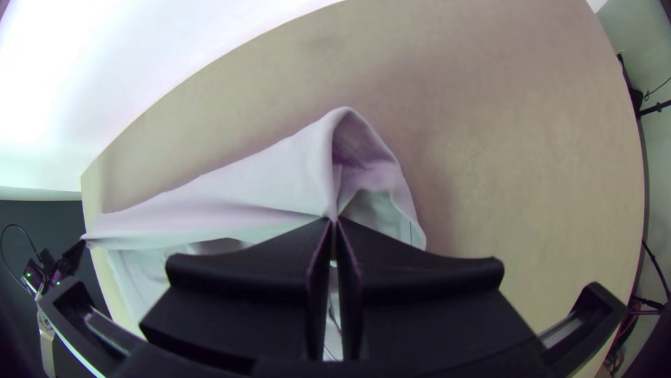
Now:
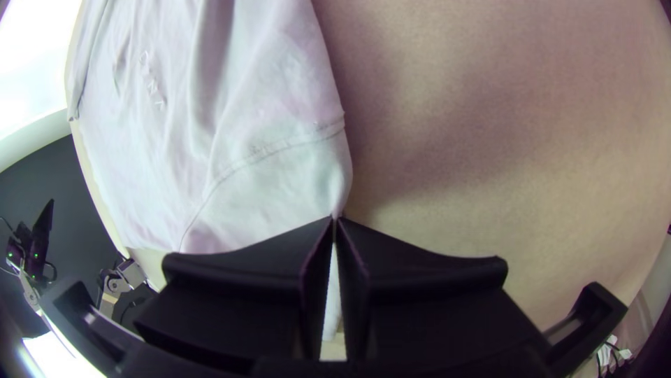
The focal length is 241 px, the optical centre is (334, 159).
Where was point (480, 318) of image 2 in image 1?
on the gripper
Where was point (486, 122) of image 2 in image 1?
out of view
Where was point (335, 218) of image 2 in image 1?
on the gripper
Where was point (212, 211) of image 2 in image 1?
out of view
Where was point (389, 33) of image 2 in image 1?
out of view
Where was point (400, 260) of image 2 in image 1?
on the gripper
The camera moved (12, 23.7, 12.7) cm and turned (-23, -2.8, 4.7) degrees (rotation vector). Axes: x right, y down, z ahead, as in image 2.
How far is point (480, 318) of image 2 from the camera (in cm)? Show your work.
Match in image 1: it moves with the camera, so can't triangulate
Depth ≈ 3.0 cm
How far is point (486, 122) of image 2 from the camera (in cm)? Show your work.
Match in image 1: out of view, so can't triangulate
Depth ≈ 8.3 cm
